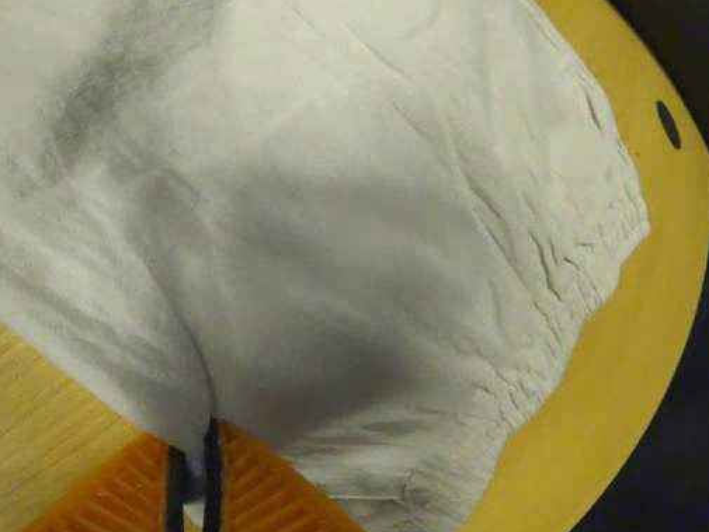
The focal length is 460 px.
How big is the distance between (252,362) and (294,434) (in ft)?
0.108

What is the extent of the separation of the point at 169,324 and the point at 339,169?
0.273ft

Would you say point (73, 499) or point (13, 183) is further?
point (13, 183)

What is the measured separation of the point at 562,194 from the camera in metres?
0.213

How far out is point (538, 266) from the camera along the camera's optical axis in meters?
0.204

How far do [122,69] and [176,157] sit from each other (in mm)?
41

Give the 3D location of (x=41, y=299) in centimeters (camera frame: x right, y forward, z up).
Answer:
(-9.0, 10.8, -1.3)

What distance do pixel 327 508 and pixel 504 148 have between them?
0.587ft

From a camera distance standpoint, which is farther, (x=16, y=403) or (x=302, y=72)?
(x=302, y=72)

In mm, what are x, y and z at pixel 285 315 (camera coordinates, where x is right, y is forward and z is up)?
(-22, 144, -18)

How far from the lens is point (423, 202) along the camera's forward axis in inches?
6.73

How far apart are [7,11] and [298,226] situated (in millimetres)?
143

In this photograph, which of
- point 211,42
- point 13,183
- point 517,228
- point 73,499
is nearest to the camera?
point 73,499

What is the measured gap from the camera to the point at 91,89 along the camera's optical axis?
0.117m

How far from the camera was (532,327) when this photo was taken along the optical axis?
0.653 feet

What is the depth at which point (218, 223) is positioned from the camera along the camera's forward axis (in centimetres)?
13.6

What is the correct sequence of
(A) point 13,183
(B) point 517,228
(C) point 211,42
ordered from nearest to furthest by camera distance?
(A) point 13,183
(C) point 211,42
(B) point 517,228

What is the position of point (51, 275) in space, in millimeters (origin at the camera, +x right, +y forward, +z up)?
(-87, 109, -4)

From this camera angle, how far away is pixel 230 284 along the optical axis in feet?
0.448

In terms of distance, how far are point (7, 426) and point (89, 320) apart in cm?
5.0

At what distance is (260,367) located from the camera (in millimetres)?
139

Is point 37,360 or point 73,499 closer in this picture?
point 73,499

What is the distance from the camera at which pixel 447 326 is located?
0.570ft
